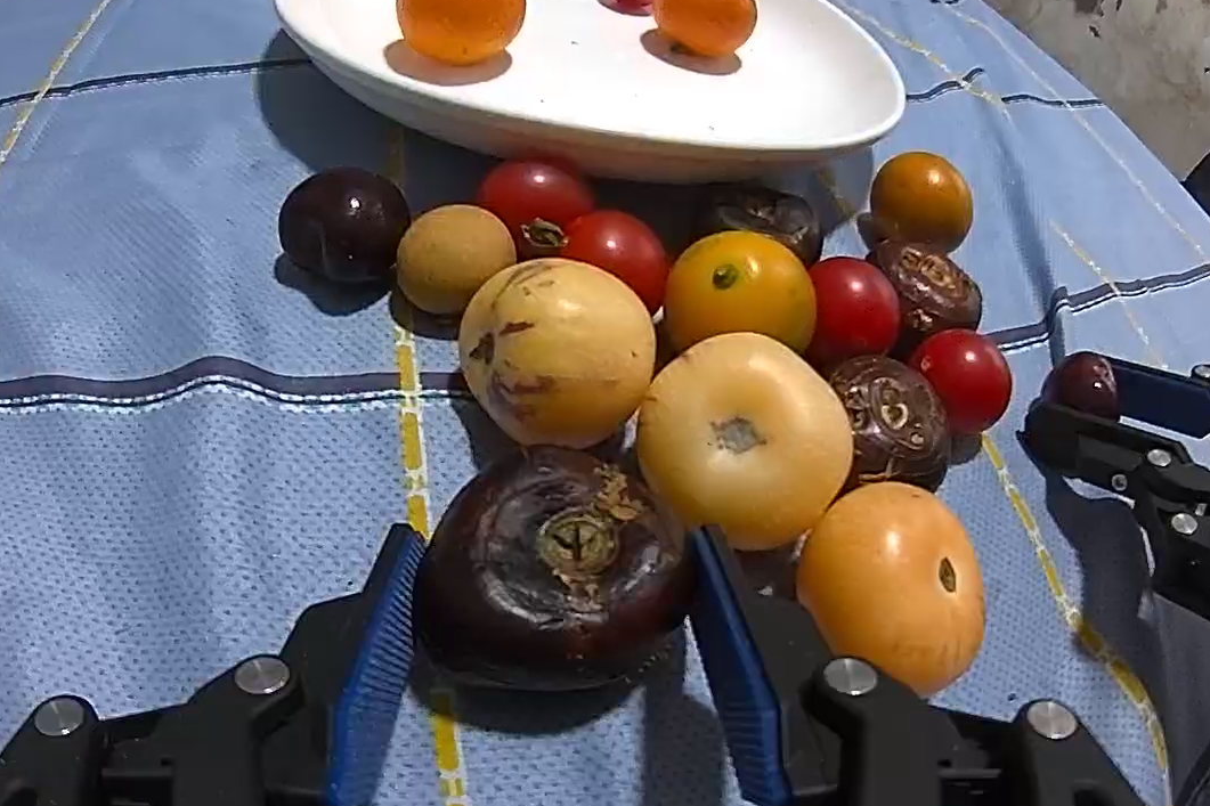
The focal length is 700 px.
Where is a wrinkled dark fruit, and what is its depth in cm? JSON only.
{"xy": [553, 578], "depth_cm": 10.6}
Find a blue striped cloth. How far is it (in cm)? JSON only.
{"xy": [59, 434], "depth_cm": 13.4}
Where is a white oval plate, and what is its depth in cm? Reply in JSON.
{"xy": [592, 84], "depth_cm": 24.9}
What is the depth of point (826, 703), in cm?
7.0
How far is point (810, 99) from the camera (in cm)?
26.9
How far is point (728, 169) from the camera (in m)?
0.187
